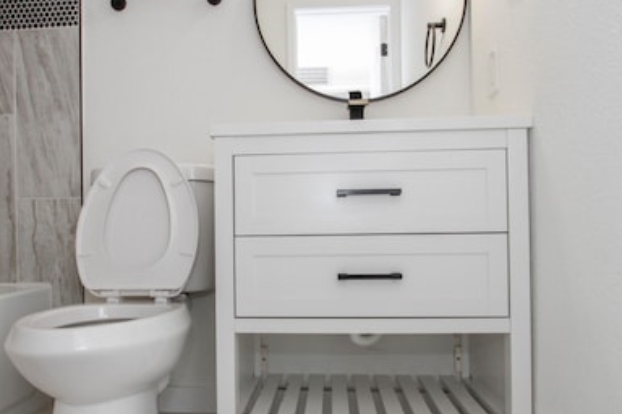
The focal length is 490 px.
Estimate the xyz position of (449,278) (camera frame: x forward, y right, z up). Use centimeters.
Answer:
(122, 34, -18)

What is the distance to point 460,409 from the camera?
1.35m

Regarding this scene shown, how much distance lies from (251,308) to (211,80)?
95cm

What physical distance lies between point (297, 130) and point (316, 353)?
87cm

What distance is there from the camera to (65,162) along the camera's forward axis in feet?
5.96

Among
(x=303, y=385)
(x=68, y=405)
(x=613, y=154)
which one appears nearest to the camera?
(x=613, y=154)

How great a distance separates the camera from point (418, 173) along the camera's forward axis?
1.24 meters

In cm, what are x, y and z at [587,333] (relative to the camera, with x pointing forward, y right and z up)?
(97, 54, -25)

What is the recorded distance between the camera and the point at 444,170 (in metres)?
1.24

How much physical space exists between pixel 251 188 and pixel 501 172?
621 mm

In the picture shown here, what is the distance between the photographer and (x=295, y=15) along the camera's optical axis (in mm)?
1786

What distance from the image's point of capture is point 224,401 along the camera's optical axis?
48.3 inches

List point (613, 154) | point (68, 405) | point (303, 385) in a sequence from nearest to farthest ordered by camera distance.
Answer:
point (613, 154) → point (68, 405) → point (303, 385)

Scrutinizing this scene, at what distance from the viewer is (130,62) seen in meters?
1.82

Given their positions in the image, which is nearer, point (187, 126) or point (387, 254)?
point (387, 254)

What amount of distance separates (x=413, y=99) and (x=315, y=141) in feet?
2.29

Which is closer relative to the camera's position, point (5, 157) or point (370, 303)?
point (370, 303)

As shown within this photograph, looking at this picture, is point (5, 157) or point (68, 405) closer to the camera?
point (68, 405)

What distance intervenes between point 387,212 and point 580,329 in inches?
19.0

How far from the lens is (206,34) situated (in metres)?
1.81

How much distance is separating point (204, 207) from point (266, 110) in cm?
47

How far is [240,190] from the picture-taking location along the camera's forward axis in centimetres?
124

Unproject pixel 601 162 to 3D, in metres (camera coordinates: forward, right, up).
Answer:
(0.93, 0.53, 0.08)
